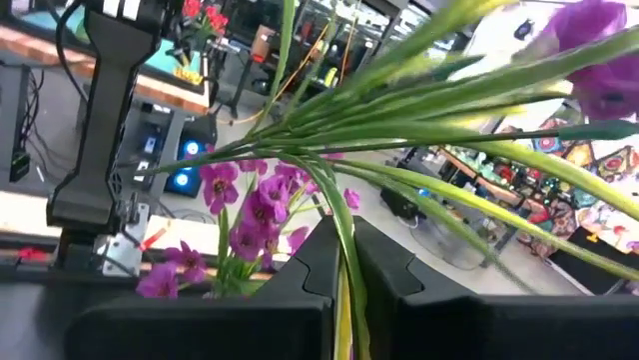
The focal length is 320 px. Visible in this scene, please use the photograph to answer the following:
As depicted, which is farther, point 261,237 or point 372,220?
point 372,220

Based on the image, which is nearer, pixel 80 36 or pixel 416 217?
pixel 80 36

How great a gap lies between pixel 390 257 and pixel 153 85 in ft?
4.782

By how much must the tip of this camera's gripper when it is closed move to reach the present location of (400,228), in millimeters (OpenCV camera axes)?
(820, 502, 3134)

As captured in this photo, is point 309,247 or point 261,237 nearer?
point 309,247

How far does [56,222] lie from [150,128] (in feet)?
6.443

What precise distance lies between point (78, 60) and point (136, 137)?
950 millimetres

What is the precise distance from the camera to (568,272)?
156.35 inches

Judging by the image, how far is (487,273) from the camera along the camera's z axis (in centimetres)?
317.4

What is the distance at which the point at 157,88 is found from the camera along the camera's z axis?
4.239 ft

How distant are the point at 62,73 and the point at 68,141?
3.561 ft

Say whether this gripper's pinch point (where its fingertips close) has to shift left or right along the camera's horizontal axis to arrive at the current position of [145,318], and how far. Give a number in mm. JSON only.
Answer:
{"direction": "left", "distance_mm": 29}

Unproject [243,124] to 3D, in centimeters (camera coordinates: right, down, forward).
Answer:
(-85.5, -59.2, 371.0)

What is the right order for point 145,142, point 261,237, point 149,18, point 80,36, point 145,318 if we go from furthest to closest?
point 145,142
point 80,36
point 149,18
point 261,237
point 145,318

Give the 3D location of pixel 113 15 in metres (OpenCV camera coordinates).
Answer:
(-0.216, -0.169, 0.338)

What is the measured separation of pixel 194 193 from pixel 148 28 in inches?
78.49

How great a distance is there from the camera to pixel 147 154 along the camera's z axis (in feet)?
6.343

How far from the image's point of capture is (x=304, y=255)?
0.246 feet

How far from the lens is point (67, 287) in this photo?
456mm

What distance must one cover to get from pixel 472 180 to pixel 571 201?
175.5 centimetres

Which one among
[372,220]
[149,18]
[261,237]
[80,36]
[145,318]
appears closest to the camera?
[145,318]

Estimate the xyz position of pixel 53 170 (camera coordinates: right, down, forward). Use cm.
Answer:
(-127.5, -2.8, 154.4)

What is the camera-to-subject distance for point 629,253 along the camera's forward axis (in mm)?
3566

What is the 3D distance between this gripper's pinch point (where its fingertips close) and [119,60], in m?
0.379

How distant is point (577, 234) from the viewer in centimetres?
387.9

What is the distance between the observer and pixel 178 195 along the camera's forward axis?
2147 mm

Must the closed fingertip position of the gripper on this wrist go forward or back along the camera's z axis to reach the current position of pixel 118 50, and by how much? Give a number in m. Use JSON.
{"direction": "forward", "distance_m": 0.249}
